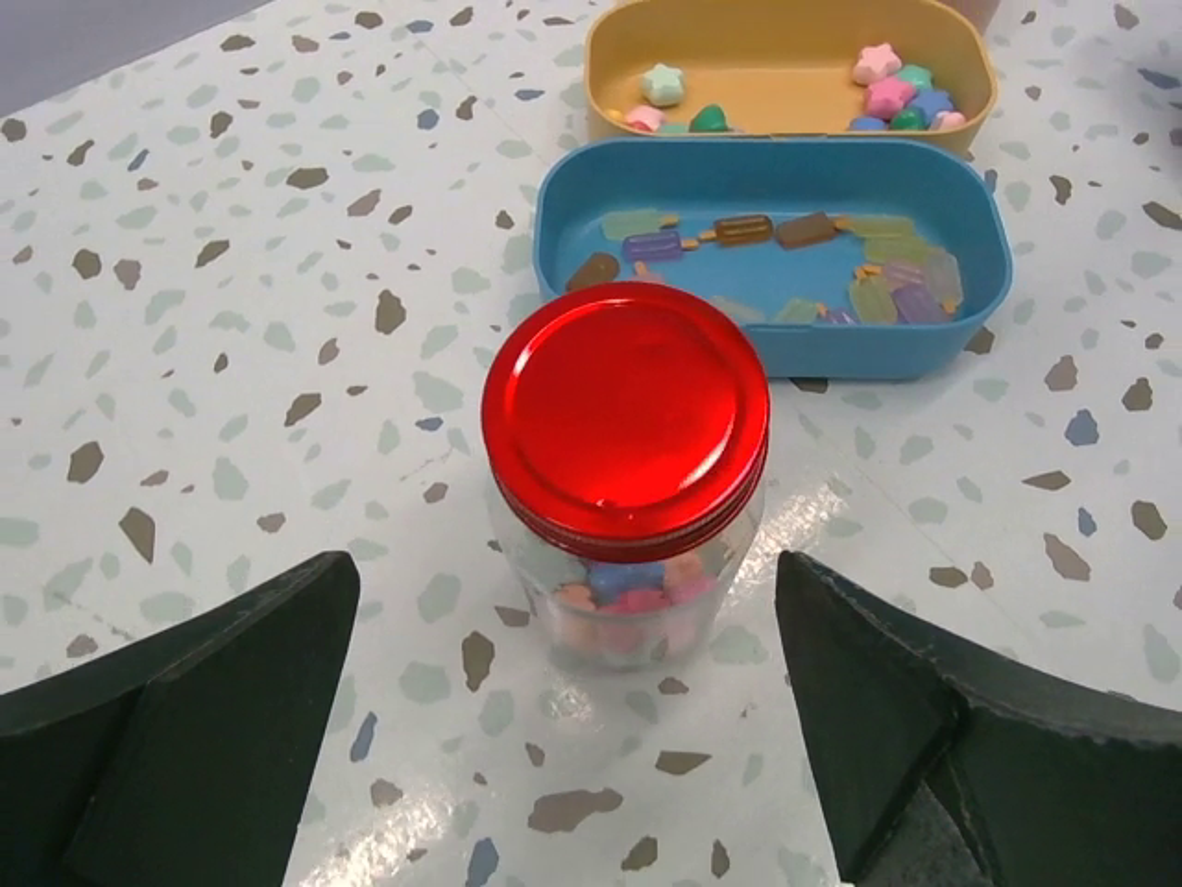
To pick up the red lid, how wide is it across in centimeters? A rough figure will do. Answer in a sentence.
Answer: That'd be about 6 centimetres.
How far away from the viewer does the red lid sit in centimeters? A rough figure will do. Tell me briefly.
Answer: Approximately 16 centimetres.
